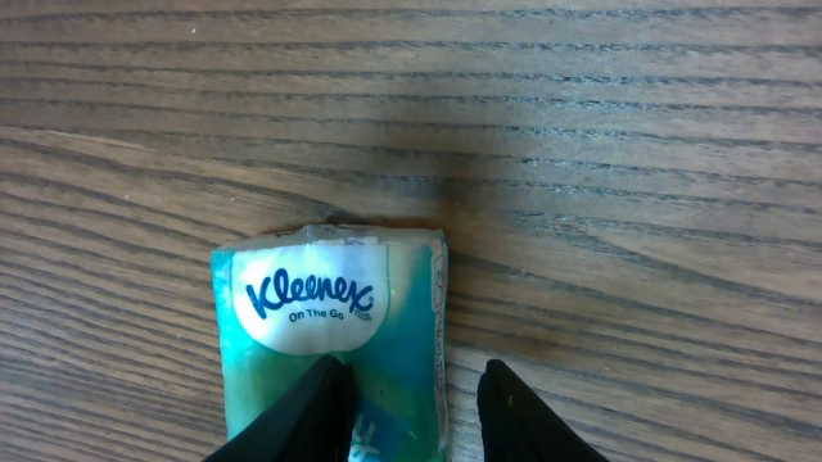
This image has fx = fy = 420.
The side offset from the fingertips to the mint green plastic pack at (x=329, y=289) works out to 1.7 centimetres left.
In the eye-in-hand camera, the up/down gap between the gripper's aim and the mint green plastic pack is 2.2 centimetres up.
